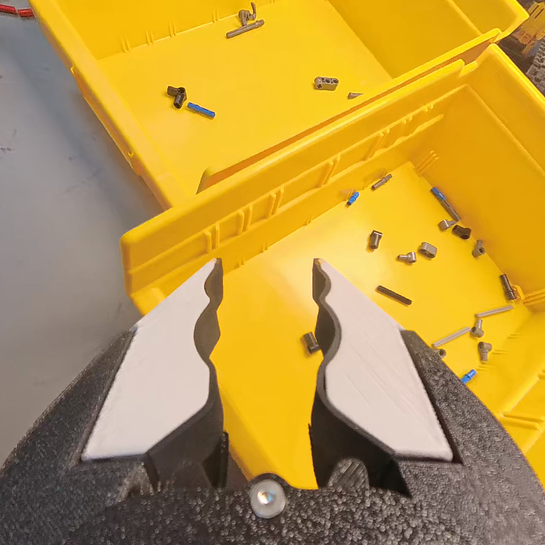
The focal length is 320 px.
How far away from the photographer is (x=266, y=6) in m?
0.345

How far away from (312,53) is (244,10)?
7.4 centimetres

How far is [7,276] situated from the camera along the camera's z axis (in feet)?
0.725

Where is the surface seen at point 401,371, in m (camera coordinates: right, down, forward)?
(0.033, 0.026, 0.078)

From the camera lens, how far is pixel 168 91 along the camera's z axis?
28.3 centimetres

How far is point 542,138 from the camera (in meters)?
0.229

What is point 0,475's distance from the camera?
0.056 meters

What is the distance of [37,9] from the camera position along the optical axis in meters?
0.233

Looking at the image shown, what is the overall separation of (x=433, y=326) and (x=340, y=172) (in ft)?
0.486

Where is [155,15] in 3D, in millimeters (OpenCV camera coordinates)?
(-100, -217, 289)

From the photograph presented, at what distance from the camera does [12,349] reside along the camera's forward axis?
0.679 ft

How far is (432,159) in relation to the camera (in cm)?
29.7

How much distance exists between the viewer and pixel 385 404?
0.228 ft

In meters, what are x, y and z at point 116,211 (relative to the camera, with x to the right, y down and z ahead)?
(-0.121, -0.045, 0.251)
